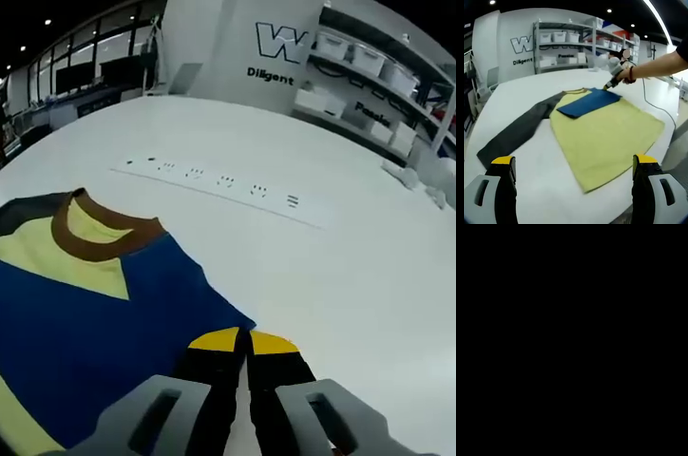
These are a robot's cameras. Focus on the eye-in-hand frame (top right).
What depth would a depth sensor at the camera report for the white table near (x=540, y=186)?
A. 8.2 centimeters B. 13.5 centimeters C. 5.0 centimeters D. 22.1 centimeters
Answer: B
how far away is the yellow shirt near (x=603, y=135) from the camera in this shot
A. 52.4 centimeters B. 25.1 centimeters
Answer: B
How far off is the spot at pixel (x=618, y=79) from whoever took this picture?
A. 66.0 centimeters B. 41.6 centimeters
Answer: B
